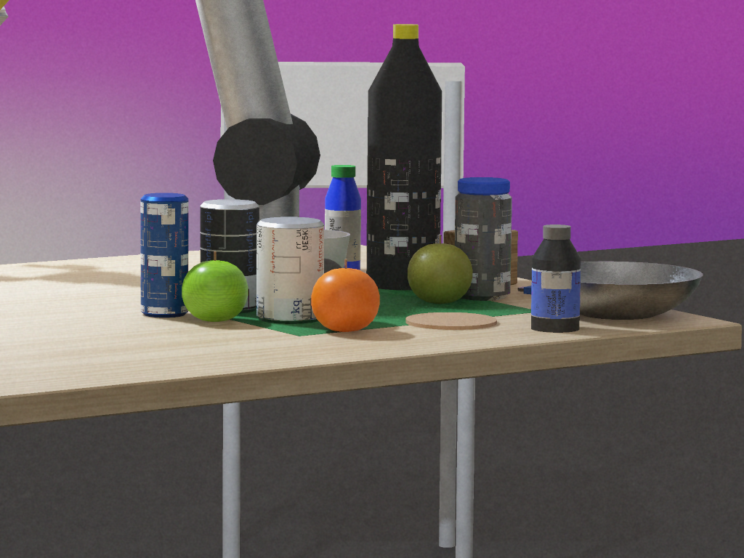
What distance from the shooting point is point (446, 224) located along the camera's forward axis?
16.905 feet

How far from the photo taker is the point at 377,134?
3506 millimetres

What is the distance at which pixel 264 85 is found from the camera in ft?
11.469

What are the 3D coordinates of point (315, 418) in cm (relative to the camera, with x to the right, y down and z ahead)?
(-12.2, 30.2, 642.2)

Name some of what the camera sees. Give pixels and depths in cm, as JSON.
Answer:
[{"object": "jar", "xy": [485, 235], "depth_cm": 342.3}, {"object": "bottle", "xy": [402, 160], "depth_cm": 349.6}]

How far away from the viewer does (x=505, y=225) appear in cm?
343.3

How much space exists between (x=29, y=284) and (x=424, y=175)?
1.600 ft

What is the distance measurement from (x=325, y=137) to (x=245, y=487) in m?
0.882

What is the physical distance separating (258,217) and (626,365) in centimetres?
389.0

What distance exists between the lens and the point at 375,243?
3.524 meters

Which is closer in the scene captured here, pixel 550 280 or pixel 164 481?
pixel 550 280

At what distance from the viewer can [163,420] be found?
6.389 meters

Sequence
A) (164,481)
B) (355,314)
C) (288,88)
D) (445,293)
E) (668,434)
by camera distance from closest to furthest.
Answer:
1. (355,314)
2. (445,293)
3. (288,88)
4. (164,481)
5. (668,434)

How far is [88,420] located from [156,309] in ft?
10.265

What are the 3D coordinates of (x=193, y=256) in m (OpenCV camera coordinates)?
(-0.228, -0.028, 3.797)

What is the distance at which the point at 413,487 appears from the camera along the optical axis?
18.804 ft

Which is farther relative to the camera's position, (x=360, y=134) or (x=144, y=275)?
(x=360, y=134)

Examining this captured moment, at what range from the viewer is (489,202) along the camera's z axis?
341.8 cm
